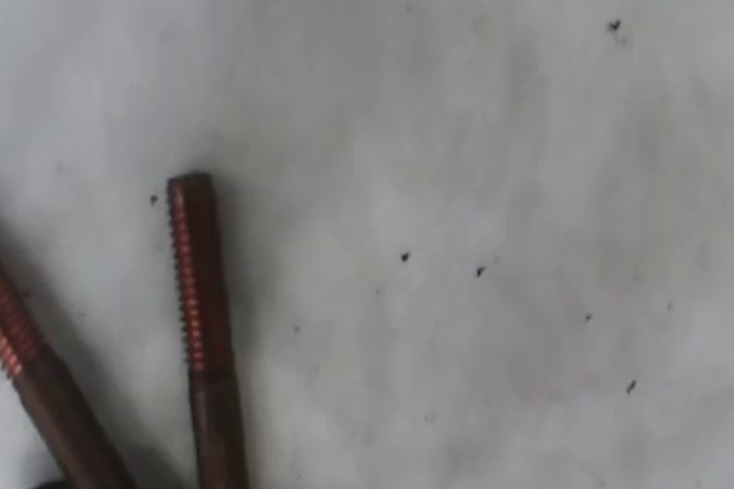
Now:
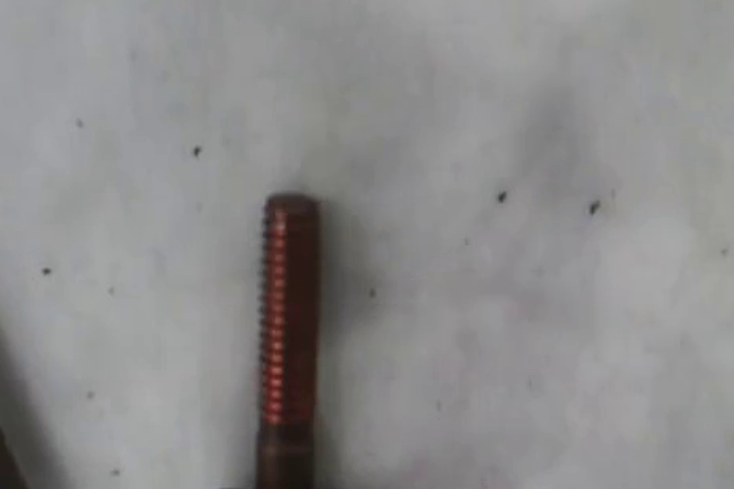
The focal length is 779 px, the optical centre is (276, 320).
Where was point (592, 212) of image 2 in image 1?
[479, 273]
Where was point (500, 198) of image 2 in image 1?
[406, 256]
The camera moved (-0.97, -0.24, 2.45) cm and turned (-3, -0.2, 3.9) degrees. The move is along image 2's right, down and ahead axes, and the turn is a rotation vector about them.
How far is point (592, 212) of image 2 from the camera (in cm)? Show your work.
In image 1: (479, 273)
Lens distortion: small
Corrected for the turn = (479, 273) rotated by (3, 0.2, -3.9) degrees = (478, 218)
Disparity in x = 478 - 592 = -114 px
Pixels from centre = 478 - 276 = 202 px
Depth = (focal length * move right - pixels from centre * move ahead) / disparity = (779 * (-0.97) - 202 * 2.45) / (-114) = (-755.63 - 494.9) / (-114) = -1250.53 / (-114) = 11.0 cm
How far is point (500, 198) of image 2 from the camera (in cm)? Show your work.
In image 1: (406, 256)
Lens distortion: small
Corrected for the turn = (406, 256) rotated by (3, 0.2, -3.9) degrees = (404, 206)
Disparity in x = 404 - 500 = -96 px
Pixels from centre = 404 - 276 = 128 px
Depth = (focal length * move right - pixels from centre * move ahead) / disparity = (779 * (-0.97) - 128 * 2.45) / (-96) = (-755.63 - 313.6) / (-96) = -1069.23 / (-96) = 11.1 cm
